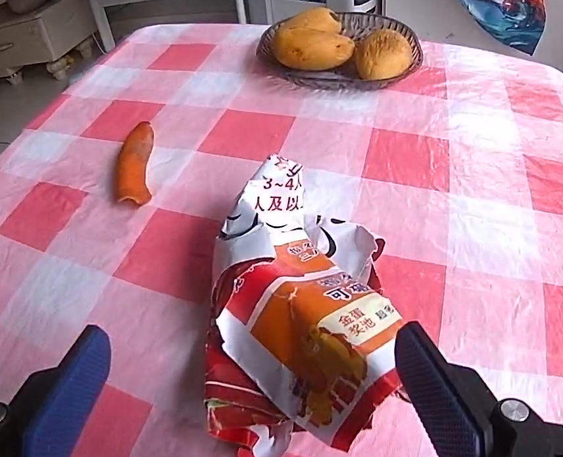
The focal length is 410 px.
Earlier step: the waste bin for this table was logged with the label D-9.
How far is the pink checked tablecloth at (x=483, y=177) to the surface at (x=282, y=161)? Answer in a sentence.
Measured in 3D, the distance from the pink checked tablecloth at (x=483, y=177) to the surface at (x=282, y=161) is 135 millimeters.
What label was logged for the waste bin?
D-9
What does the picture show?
A gripper reaches toward a crumpled, printed paper wrapper on a table with a checked cloth, with an orange carrot-like piece and a bowl of yellow fruit further back.
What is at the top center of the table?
It is a dark, see-through bowl holding yellow fruit.
